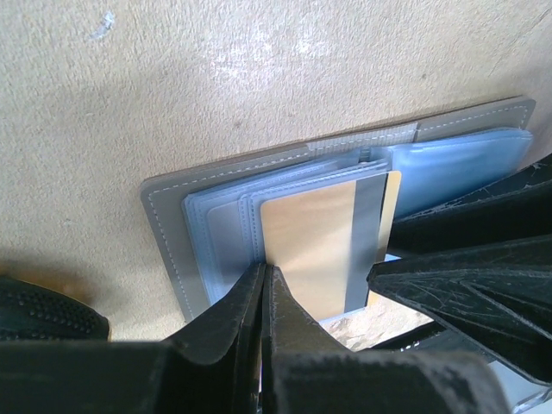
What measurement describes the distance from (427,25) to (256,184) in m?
0.075

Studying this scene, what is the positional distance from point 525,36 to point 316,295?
0.132 meters

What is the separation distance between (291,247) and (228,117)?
0.194ft

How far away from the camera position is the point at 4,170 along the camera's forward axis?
0.101m

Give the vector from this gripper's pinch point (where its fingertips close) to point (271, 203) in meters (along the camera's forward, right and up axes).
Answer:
(-0.015, 0.003, 0.027)

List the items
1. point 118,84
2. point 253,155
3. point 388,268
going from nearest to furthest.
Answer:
point 118,84, point 253,155, point 388,268

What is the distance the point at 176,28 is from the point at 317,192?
7.0cm

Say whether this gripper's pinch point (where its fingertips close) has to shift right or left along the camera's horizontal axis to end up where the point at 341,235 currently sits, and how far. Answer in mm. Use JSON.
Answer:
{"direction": "right", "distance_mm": 31}

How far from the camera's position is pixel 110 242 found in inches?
5.05

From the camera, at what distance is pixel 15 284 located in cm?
11.5

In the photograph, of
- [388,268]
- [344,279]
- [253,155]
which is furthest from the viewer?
[344,279]

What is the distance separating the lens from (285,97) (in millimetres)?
116

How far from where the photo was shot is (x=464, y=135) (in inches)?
5.95

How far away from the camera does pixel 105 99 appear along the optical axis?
0.098m

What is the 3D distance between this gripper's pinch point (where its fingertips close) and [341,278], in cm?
4.0

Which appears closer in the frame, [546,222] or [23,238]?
[23,238]

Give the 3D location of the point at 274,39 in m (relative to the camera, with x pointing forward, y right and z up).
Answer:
(0.103, 0.000, 0.047)

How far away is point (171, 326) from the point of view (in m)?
0.170

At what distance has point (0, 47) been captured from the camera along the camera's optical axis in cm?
8.4

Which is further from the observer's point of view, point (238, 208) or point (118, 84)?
point (238, 208)

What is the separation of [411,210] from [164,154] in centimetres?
10.9

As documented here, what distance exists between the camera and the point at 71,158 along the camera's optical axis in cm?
10.5

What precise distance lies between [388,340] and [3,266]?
245 mm

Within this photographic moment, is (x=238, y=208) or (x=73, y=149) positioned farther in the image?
(x=238, y=208)

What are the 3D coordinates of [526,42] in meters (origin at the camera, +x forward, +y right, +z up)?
(0.135, 0.094, 0.061)

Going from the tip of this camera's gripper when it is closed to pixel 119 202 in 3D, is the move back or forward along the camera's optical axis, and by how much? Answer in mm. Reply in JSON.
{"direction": "back", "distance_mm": 29}

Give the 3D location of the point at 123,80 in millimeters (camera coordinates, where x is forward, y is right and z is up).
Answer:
(97, -39, 33)
